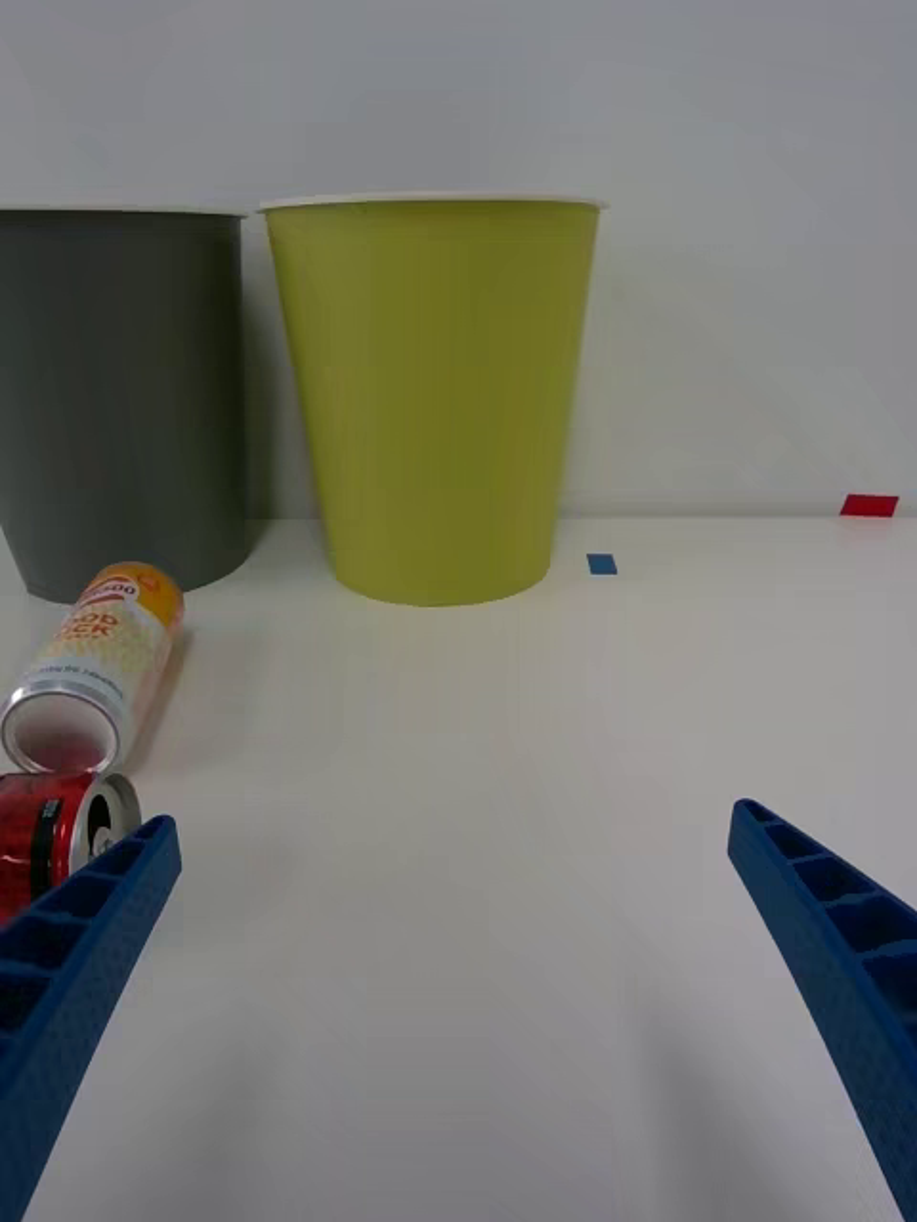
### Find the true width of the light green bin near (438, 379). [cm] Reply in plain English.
16.3 cm, roughly.

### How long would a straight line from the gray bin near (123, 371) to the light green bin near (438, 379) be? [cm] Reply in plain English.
They're about 17.8 cm apart.

